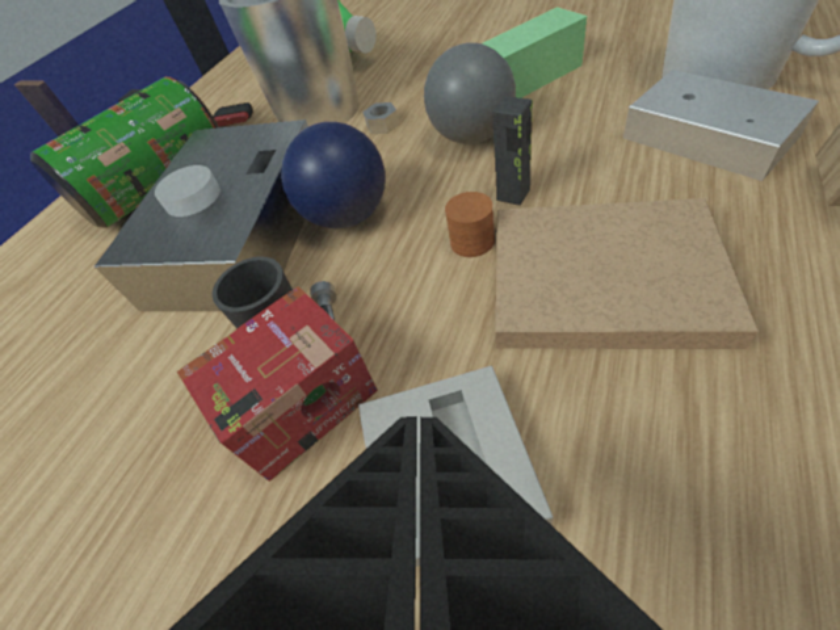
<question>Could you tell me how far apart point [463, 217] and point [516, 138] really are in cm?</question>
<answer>5.5</answer>
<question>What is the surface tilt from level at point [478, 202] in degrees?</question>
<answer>0</answer>
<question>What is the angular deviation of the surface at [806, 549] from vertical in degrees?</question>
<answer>90</answer>
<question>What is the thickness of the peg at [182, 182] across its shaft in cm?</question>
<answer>3.6</answer>
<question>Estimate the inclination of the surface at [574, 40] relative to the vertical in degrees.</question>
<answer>0</answer>
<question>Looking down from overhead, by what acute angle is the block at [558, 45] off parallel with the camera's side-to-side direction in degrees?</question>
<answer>33</answer>
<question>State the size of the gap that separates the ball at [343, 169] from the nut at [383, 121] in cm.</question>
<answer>7.2</answer>
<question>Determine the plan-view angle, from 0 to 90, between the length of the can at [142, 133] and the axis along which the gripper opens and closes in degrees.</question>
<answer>52</answer>
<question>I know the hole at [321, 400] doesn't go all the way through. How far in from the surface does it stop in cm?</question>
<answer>0.9</answer>
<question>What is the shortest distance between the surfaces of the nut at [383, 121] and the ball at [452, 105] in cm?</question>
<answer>3.9</answer>
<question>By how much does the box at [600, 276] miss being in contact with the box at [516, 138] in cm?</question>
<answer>2.0</answer>
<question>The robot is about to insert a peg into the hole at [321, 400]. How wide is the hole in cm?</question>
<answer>2.0</answer>
